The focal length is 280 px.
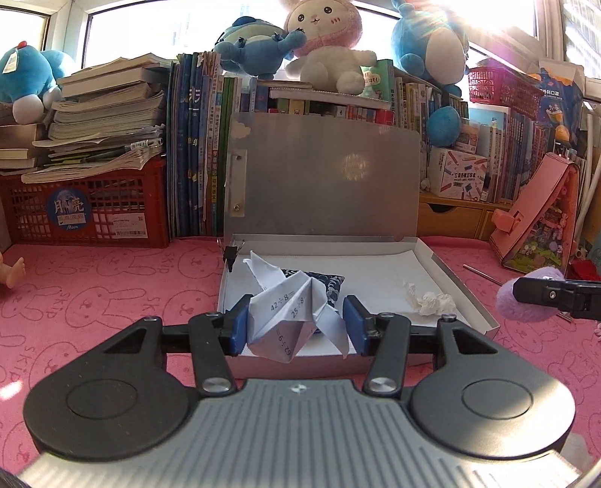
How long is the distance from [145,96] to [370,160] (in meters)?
0.352

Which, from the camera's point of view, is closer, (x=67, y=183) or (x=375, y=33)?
(x=67, y=183)

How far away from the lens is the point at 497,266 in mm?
445

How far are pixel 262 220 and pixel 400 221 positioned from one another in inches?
8.78

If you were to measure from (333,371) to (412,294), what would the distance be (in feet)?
0.507

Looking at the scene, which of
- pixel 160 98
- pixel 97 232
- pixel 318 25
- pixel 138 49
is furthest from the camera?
pixel 138 49

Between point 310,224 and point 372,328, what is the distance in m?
0.331

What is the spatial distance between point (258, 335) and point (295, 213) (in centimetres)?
31.0

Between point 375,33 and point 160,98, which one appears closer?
point 160,98

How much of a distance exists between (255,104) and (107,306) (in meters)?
0.348

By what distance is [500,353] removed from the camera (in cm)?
6.2

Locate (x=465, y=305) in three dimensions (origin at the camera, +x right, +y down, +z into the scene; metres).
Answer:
(0.207, 0.087, 0.301)

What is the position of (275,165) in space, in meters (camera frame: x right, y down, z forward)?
(-0.038, -0.105, 0.408)

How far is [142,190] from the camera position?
36.4 centimetres

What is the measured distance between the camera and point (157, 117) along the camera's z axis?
330 millimetres

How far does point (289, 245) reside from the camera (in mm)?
404

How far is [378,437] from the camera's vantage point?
0.043 meters

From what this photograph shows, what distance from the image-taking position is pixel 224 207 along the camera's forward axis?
0.426m

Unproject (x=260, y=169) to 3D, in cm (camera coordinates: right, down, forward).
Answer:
(-5.8, -9.8, 40.5)

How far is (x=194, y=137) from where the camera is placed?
368 mm

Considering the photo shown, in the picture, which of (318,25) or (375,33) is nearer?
(318,25)

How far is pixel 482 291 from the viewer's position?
36.7cm

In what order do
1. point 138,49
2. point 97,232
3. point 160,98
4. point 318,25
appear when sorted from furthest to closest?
point 138,49
point 318,25
point 97,232
point 160,98
